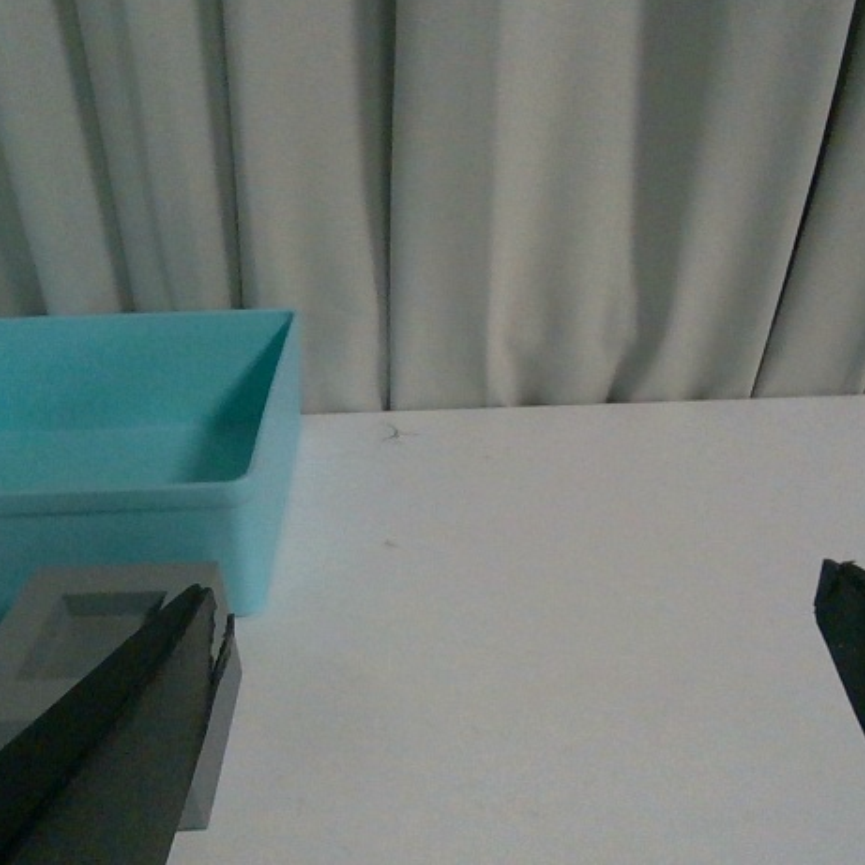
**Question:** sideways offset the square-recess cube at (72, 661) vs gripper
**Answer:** left: 17.2 cm

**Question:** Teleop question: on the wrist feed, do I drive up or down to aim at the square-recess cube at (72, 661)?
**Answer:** down

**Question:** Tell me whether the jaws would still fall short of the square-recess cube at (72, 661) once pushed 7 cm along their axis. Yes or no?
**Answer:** yes

